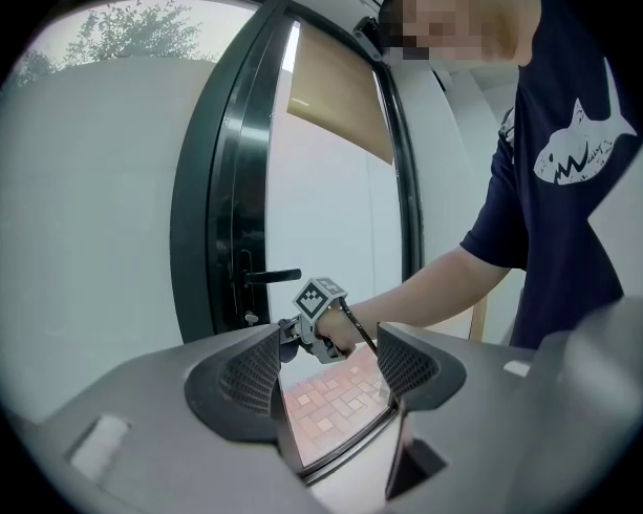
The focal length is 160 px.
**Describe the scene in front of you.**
A person in a dark blue short-sleeved shirt is standing on the right, reaching toward a dark-framed door with a hand-held device that has a black-and-white marker cube on it. Through the door there is reddish brick paving, and a pale wall with some tree foliage above it is visible on the left. My two gripper jaws are in the foreground.

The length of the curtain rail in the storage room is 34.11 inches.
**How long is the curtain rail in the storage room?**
The curtain rail in the storage room is 34.11 inches long.

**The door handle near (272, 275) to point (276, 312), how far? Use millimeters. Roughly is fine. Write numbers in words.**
One hundred twenty-seven millimetres

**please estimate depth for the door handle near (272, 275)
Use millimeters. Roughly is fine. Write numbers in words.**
Three hundred eight millimetres

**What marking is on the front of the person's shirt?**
The shirt has a white shark with a jagged, toothy mouth printed on it.

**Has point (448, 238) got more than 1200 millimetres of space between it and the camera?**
No

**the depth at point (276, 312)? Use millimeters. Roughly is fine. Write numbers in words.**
Three hundred eighty-two millimetres

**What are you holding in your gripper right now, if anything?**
Nothing, as far as I can see.

